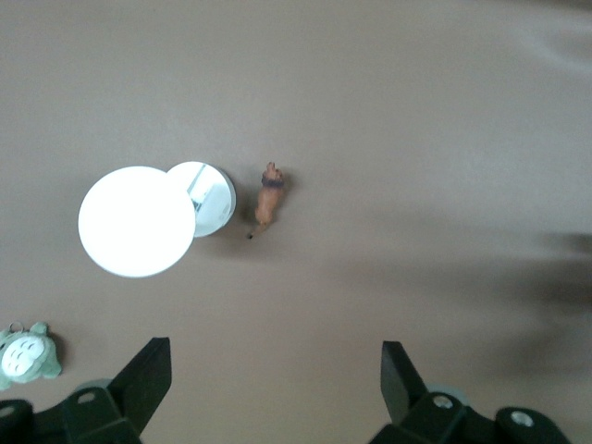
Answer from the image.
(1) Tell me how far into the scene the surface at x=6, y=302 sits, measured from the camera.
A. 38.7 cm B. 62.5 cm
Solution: B
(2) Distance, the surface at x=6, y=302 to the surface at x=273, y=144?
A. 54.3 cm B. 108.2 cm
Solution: A
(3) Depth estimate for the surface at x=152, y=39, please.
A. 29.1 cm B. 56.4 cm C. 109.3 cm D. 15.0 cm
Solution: B
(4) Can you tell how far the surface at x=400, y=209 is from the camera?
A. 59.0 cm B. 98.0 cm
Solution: A
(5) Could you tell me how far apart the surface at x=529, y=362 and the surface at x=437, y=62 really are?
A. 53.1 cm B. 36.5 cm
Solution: A
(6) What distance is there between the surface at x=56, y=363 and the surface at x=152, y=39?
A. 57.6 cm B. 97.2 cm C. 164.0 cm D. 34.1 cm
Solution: A
